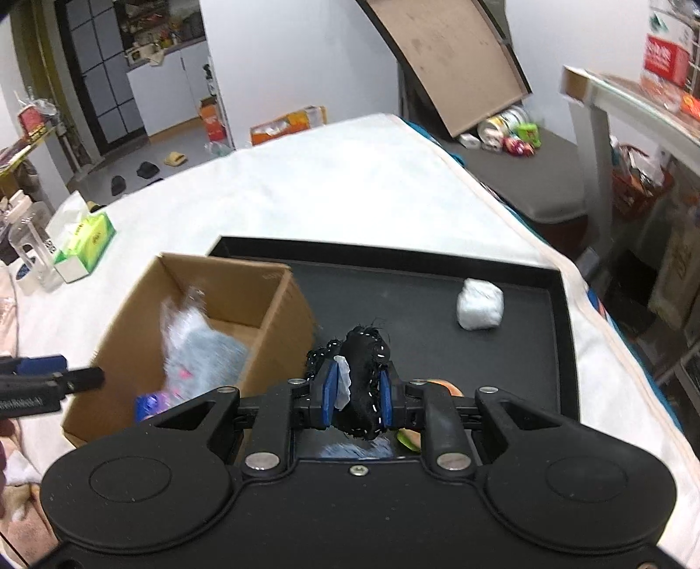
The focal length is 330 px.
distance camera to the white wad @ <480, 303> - 0.299 m
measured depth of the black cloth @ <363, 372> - 0.129 m
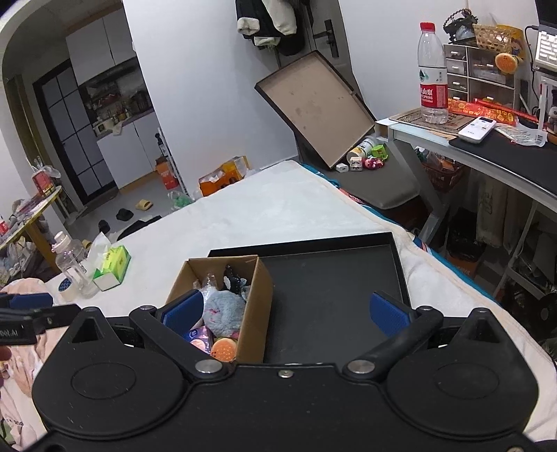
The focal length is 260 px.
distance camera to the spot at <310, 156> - 0.948 m
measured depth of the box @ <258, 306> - 0.399 m
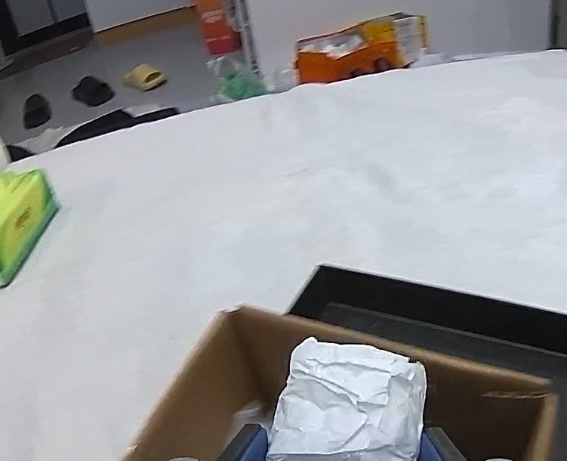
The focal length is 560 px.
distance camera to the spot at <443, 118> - 0.586 m
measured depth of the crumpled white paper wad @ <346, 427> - 0.128 m
